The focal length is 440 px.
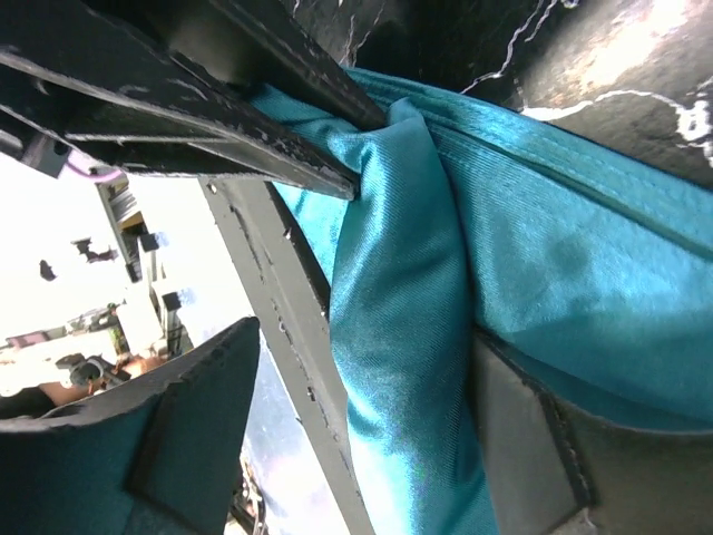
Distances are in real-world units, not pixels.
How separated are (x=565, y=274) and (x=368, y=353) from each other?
57 mm

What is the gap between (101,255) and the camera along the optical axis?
2532mm

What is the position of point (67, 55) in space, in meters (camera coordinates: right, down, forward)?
(-0.055, -0.041, 0.081)

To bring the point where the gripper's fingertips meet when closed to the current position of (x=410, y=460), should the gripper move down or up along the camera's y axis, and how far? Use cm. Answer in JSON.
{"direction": "down", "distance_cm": 3.5}

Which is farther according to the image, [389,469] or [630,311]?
[389,469]

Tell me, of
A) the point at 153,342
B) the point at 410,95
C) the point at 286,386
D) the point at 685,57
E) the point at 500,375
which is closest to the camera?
the point at 685,57

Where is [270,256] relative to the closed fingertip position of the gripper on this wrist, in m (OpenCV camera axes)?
(-0.058, -0.029, 0.136)

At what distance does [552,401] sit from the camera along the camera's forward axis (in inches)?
3.13

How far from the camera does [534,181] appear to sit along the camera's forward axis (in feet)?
0.354

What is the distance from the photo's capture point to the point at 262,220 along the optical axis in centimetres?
27.6

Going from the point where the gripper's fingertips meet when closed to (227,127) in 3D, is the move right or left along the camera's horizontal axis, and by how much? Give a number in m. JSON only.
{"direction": "left", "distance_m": 0.029}

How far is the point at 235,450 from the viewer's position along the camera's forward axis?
123 mm

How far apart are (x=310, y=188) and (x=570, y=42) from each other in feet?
0.240

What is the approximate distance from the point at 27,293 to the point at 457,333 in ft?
9.802

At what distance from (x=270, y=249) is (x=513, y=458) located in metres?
0.213

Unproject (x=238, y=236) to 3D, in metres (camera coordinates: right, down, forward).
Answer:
(-0.090, -0.026, 0.320)

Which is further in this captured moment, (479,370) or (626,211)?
(479,370)

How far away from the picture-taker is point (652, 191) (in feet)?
0.291

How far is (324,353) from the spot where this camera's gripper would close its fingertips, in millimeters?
117

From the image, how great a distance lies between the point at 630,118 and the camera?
8.9cm

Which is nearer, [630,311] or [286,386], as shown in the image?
[630,311]

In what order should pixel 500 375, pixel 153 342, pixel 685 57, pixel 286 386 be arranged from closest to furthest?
pixel 685 57 → pixel 500 375 → pixel 286 386 → pixel 153 342

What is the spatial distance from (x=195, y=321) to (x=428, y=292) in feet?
1.887

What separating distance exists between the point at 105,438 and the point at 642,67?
0.114 meters

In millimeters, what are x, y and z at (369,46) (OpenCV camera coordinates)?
(3, -77, 147)

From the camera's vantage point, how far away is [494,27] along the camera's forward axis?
0.352 ft

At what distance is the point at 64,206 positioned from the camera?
215.0 centimetres
